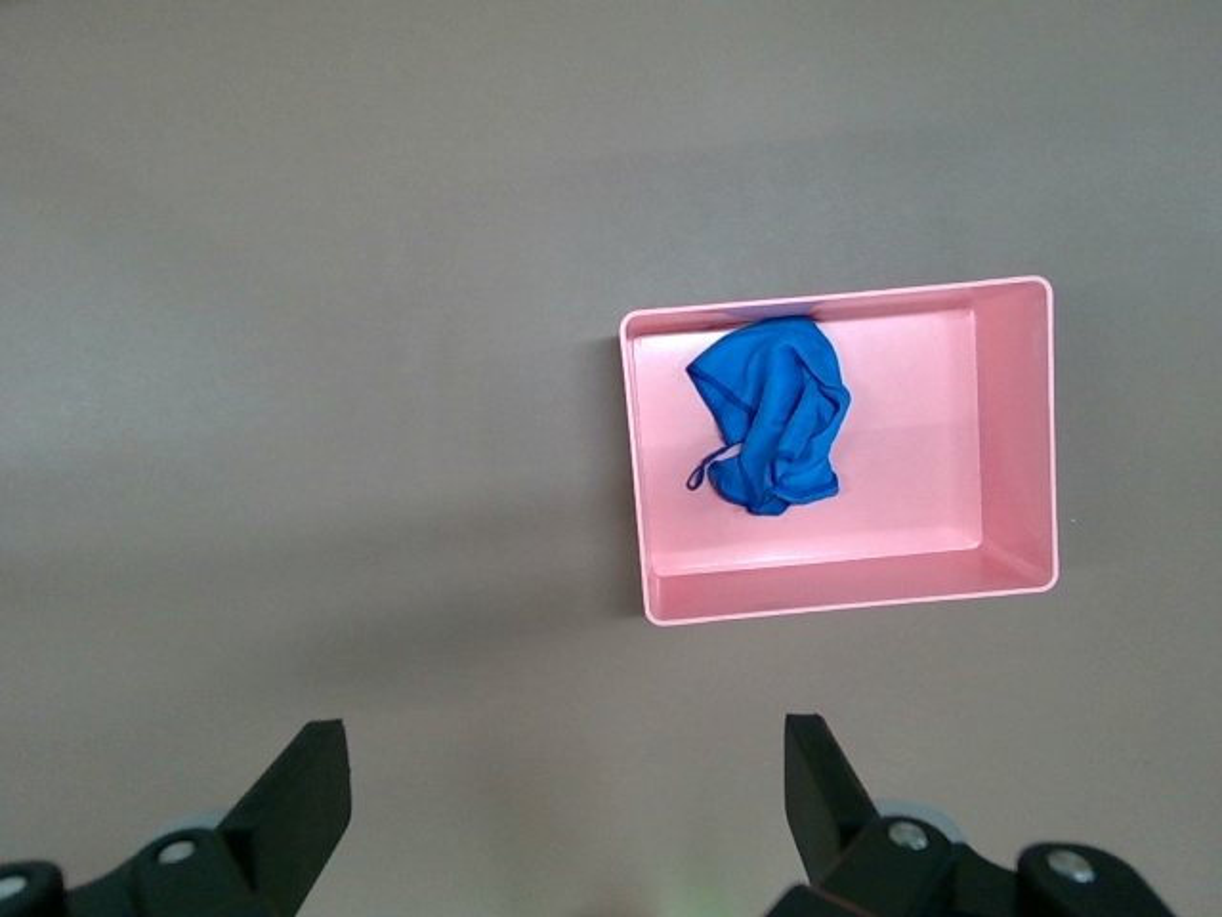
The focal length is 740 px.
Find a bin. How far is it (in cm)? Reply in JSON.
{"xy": [917, 438], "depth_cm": 65.1}
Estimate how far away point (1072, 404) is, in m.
0.647
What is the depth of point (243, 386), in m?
0.650
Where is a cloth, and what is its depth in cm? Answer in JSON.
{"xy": [776, 415], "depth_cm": 60.9}
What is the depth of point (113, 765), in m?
0.694
